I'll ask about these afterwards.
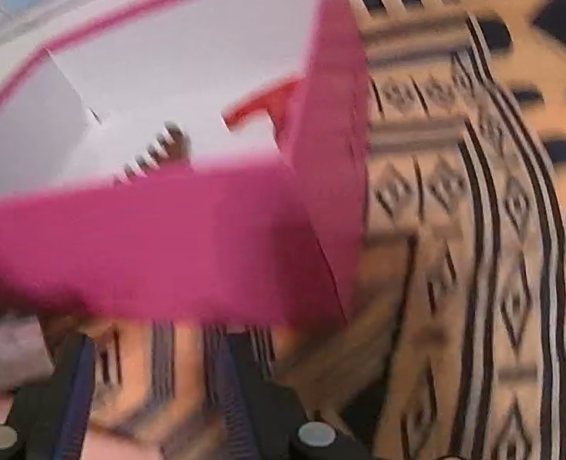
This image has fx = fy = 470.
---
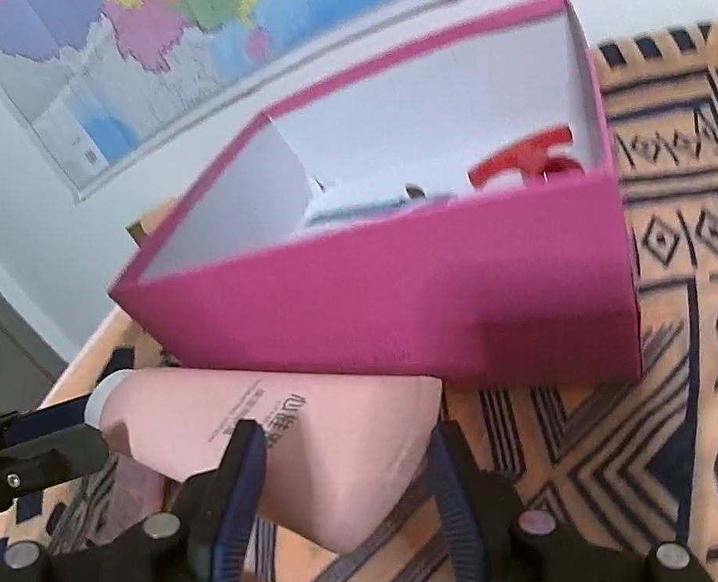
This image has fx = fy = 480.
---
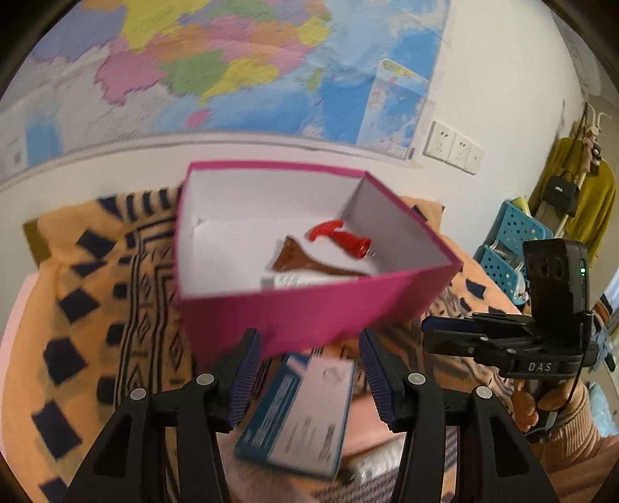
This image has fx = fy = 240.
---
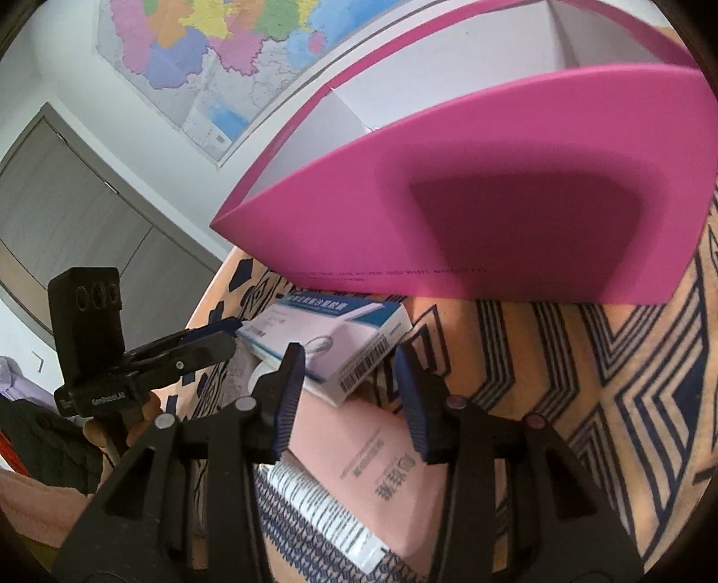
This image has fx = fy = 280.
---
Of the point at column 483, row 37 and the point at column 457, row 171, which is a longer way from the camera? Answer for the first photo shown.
the point at column 483, row 37
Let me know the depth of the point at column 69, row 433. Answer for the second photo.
14.6 cm
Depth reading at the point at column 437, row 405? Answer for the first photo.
17.5 cm
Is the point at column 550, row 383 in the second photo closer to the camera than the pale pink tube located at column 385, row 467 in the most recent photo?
no
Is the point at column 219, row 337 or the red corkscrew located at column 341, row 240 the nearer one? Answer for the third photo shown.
the point at column 219, row 337
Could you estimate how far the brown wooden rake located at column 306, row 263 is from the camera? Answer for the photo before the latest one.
31.9 cm
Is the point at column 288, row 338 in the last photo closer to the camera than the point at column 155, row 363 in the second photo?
yes
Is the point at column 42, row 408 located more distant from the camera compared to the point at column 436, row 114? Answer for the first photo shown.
no
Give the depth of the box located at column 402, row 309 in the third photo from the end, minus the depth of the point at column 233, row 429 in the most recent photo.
12.9 cm
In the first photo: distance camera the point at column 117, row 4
39.8 cm
